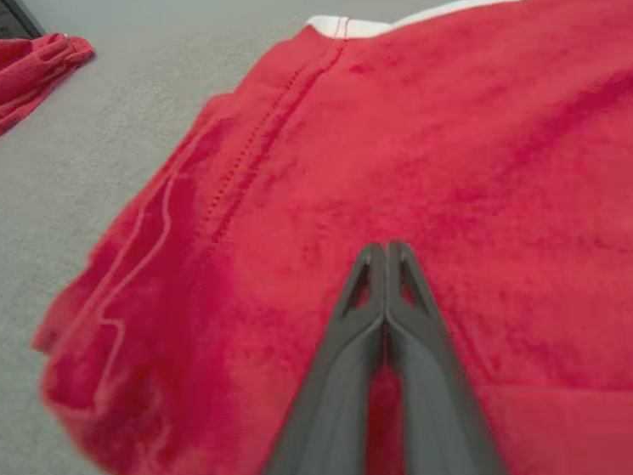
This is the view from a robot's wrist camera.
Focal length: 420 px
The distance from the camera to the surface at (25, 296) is 20.6 cm.
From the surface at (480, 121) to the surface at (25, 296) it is 20.8 cm.
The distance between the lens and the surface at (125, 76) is 34.4 cm.
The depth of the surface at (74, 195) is 24.5 cm.
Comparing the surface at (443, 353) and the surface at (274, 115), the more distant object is the surface at (274, 115).
